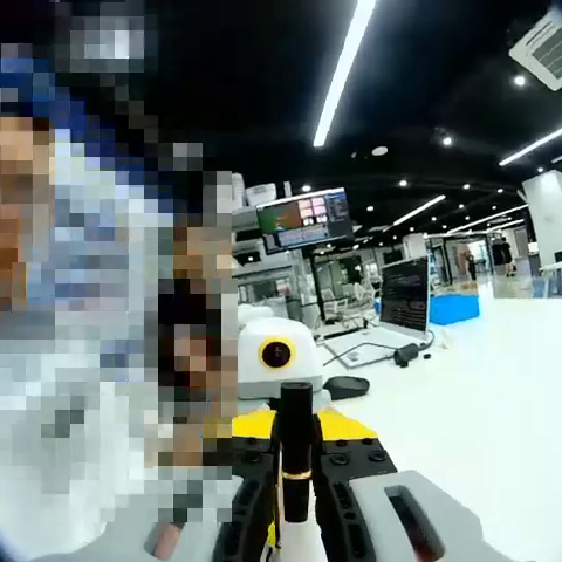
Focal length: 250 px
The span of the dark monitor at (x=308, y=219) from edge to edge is thirty-four centimetres.
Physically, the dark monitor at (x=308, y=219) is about fifty-nine centimetres in length.
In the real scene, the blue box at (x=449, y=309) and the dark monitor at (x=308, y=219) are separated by one hundred six centimetres, point to point.
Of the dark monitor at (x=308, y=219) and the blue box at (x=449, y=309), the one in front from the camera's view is the blue box.
